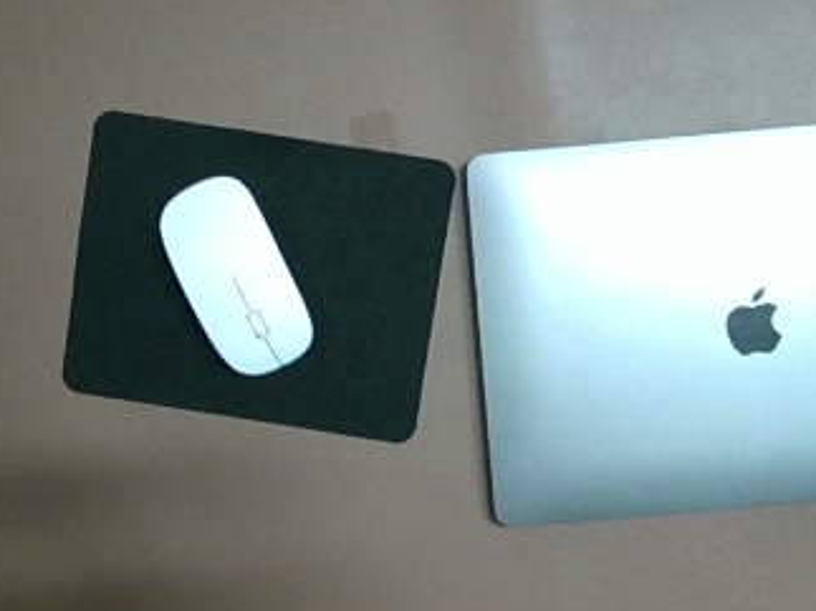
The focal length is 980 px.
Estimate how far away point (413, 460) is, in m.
0.564
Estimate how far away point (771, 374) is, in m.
0.550
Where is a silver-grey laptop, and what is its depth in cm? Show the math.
Location: (749, 319)
Edge pixels: (736, 134), (768, 504)
Size in pixels = √((768 − 736)² + (504 − 134)²) = 371 px
Real size ≈ 20.9 cm
Depth = focal length × real size ÷ size in pixels = 980 × 20.9 ÷ 371 = 55.2 cm
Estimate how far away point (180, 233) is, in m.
0.535
